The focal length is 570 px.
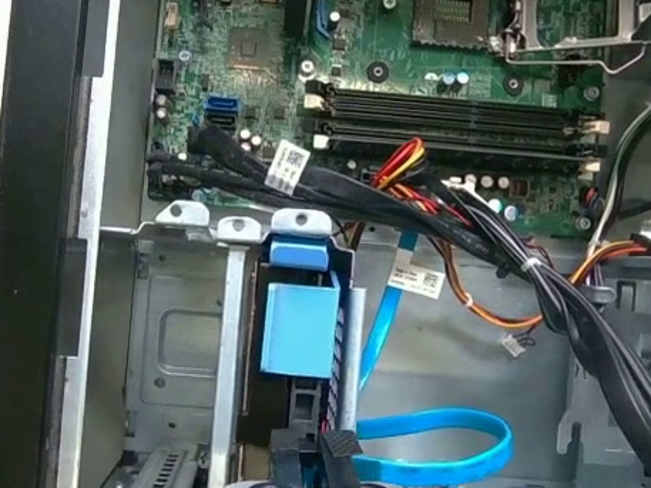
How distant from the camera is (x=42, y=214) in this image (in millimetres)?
140

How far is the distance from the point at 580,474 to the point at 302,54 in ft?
0.90

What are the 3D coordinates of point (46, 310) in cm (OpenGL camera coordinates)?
(-7.2, -1.7, -14.0)

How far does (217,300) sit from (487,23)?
213mm

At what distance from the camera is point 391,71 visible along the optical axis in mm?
311

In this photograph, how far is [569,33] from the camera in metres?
0.32

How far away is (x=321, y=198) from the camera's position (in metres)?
0.24

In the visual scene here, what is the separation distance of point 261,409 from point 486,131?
0.682ft

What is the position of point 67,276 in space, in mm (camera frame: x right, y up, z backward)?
(-68, -9, -144)

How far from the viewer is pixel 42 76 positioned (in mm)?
140

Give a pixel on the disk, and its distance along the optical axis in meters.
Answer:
(297, 326), 0.164 meters

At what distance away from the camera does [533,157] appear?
0.941 feet

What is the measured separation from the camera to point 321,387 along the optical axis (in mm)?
169

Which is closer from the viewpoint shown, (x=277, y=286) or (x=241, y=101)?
(x=277, y=286)

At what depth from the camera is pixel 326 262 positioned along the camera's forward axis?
163 mm

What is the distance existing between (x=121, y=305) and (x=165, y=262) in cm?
3.9

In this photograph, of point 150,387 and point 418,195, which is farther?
point 150,387

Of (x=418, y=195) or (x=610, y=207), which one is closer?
(x=418, y=195)
